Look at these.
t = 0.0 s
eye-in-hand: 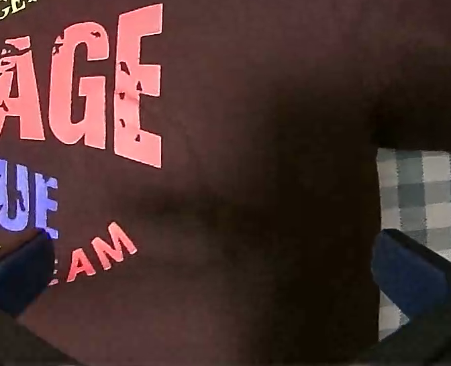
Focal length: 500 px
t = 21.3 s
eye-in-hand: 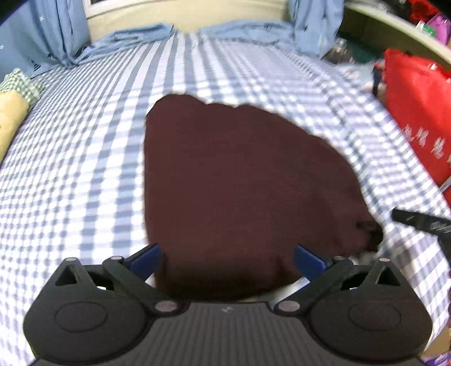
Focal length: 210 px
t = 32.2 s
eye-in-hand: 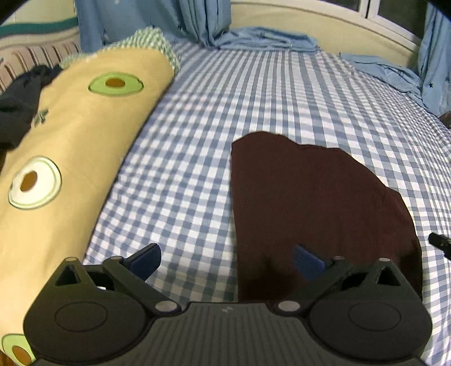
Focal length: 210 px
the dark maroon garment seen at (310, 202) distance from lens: 31 centimeters
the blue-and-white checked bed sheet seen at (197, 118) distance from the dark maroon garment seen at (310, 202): 35 centimeters
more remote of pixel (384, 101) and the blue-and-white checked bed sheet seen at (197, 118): pixel (384, 101)
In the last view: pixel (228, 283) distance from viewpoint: 29 centimeters
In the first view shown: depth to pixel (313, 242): 25 centimeters
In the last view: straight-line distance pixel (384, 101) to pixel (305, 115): 46 centimeters
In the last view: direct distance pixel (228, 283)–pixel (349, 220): 21 centimeters
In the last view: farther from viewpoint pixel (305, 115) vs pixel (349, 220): pixel (305, 115)
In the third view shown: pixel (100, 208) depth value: 35 centimeters
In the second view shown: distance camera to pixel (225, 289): 20 centimeters
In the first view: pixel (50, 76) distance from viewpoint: 29 centimeters
